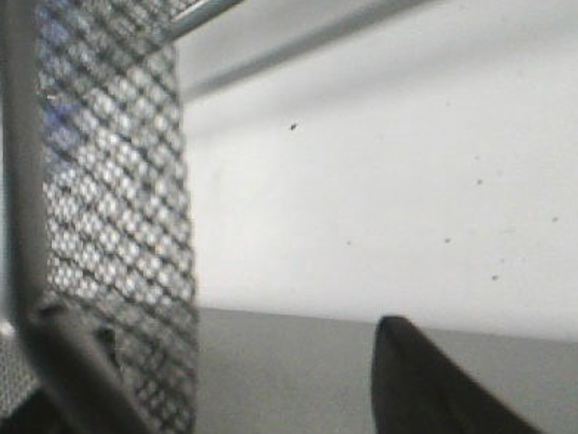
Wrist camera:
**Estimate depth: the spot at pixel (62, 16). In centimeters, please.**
Approximately 9.7 centimetres.

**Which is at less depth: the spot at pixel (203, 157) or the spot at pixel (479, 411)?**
The spot at pixel (479, 411).

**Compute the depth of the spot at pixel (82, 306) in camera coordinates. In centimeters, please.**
Approximately 10.5 centimetres.

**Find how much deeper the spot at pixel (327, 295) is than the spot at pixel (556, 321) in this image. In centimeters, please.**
Approximately 6.2 centimetres.

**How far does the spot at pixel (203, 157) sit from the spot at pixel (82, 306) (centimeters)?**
Approximately 18.0 centimetres.

